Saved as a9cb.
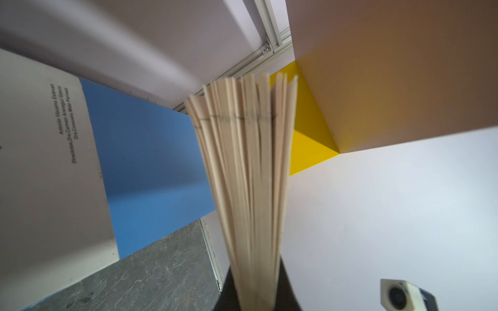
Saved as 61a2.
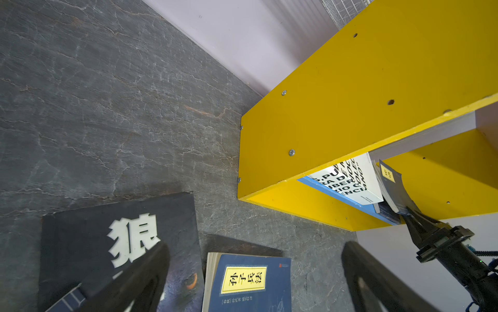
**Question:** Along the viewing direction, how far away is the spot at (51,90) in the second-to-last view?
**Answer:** 13.7 cm.

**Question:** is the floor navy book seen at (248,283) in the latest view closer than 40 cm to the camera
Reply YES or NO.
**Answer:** YES.

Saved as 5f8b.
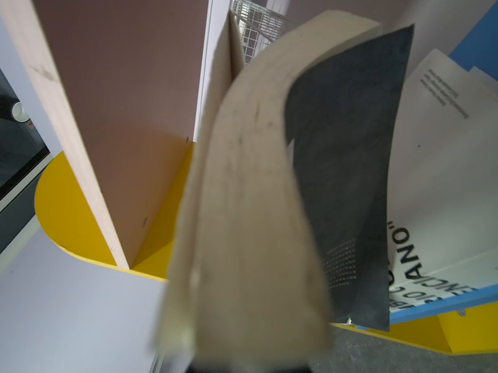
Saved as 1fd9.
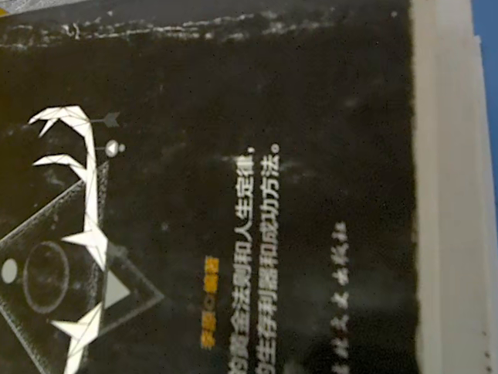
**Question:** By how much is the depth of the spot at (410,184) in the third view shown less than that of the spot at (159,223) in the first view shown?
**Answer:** 5.2 cm.

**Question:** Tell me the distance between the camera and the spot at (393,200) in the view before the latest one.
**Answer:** 18.3 cm.

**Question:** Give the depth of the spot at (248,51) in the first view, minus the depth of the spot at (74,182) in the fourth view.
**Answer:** 37.9 cm.

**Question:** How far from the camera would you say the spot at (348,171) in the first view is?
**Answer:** 45.8 cm.

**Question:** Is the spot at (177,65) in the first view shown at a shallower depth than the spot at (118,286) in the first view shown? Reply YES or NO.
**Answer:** NO.

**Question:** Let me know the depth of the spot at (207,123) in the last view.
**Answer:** 12.3 cm.

